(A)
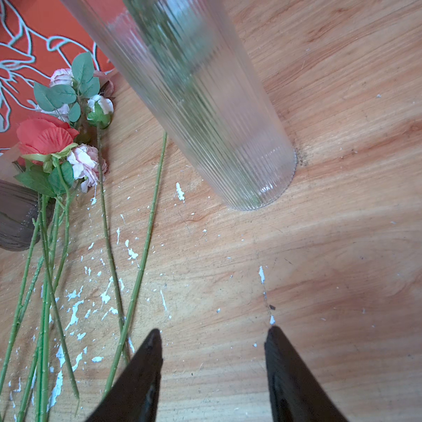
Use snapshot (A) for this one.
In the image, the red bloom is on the left.
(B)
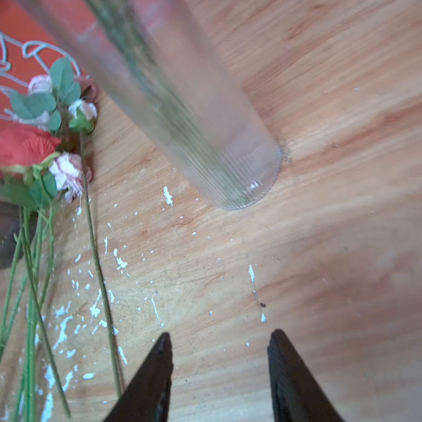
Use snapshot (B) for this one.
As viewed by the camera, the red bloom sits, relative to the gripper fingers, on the left.
